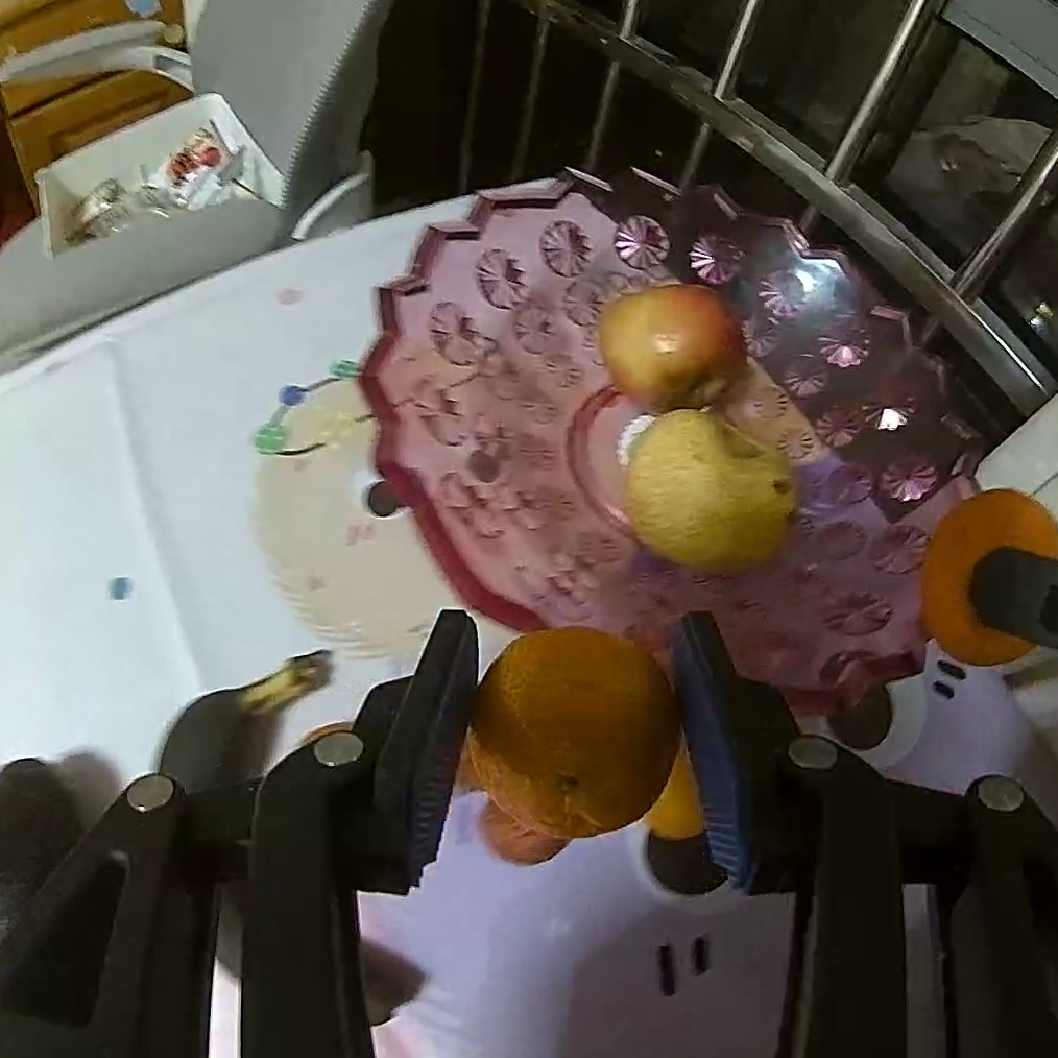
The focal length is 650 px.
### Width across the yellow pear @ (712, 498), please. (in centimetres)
6.5 cm

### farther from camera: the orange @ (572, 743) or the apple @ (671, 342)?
the apple

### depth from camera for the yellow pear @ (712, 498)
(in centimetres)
23.3 cm

